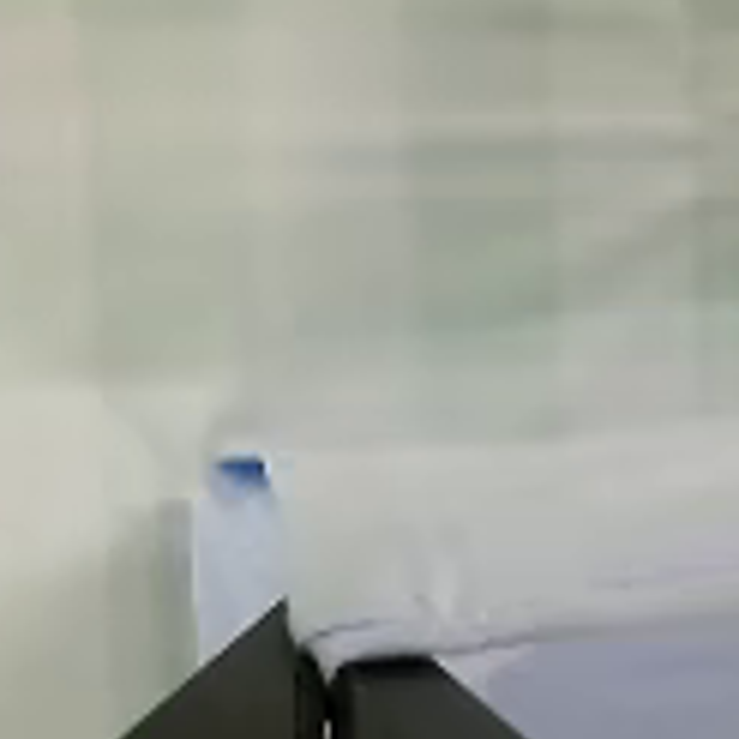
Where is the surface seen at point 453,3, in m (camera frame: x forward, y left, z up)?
(0.355, -0.020, 0.089)

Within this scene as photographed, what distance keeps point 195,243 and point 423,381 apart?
0.215 feet

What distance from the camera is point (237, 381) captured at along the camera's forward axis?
0.342 metres

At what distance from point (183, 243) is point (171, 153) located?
2.1 centimetres

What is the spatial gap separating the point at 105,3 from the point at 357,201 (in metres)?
0.074

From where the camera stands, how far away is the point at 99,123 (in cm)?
33.0

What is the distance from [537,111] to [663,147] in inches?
1.43

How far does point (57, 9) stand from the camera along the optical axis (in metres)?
0.325

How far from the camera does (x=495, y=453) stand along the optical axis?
1.188 ft

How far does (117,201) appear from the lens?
0.331 m

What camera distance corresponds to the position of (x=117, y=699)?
0.334m

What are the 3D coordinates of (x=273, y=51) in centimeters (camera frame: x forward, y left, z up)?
(34.2, 2.3, 7.5)

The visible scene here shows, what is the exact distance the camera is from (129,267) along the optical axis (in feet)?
1.091

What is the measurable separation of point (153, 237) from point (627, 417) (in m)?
0.130

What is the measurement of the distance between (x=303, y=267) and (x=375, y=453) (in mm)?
49

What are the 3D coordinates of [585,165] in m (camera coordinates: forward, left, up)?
(0.368, -0.055, 0.052)

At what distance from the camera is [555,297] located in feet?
1.202

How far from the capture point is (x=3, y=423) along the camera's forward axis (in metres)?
0.325
